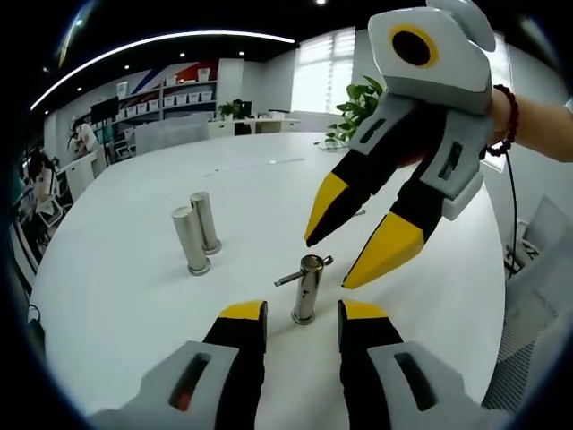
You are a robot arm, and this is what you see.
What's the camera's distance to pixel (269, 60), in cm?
383.8 cm
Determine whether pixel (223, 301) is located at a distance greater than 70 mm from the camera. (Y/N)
Y
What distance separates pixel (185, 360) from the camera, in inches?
1.7 in
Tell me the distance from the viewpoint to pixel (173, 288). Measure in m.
0.142 m
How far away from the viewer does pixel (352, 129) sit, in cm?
68.0 cm
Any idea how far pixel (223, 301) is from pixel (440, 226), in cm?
35.5 cm
